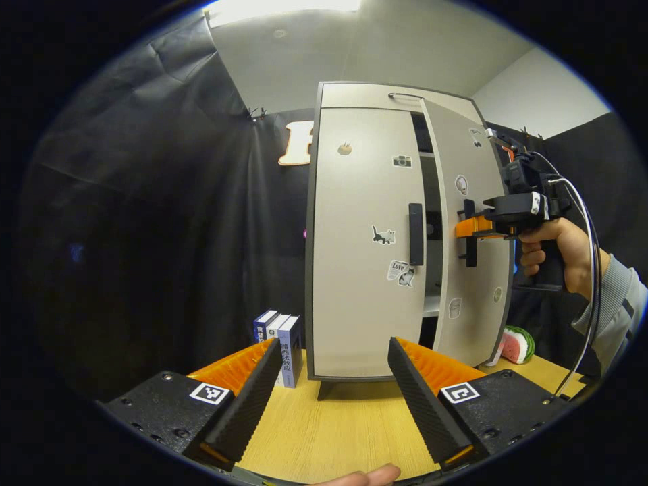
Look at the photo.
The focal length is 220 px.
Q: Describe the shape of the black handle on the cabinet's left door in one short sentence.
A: The handle is a tall, narrow rectangle.
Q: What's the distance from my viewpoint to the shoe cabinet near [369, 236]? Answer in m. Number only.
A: 0.437
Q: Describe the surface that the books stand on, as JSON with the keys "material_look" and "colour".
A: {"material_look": "wood", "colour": "light yellow-brown"}
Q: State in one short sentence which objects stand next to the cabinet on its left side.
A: A few blue and white books stand next to the cabinet on its left.
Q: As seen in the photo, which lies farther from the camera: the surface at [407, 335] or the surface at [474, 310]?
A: surface at [407, 335]
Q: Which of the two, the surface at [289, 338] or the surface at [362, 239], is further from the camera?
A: surface at [289, 338]
